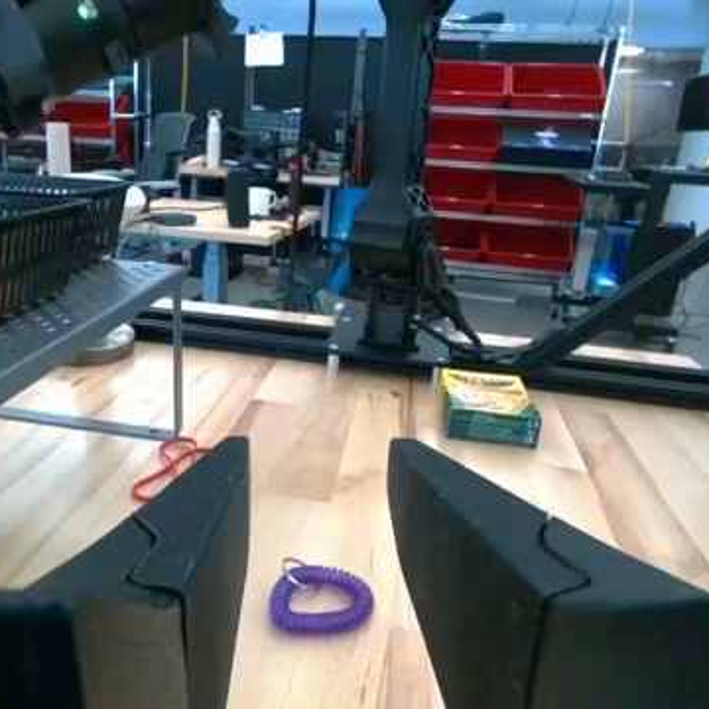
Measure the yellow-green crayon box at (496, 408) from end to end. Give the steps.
Actual span ≈ 7.7 cm
Endpoints: (443, 403), (539, 413)
Span in pixels = √((539 − 443)² + (413 − 403)²) = 97 px
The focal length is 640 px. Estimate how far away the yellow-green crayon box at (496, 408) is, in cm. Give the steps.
Distance from the camera = focal length × actual span ÷ span in pixels = 640 × 7.7 ÷ 97 = 50.8 cm
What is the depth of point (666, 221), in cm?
351.3
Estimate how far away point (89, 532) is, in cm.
38.2
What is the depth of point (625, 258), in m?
3.48
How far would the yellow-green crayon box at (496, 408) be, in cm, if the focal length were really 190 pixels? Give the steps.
Distance from the camera = focal length × actual span ÷ span in pixels = 190 × 7.7 ÷ 97 = 15.1 cm
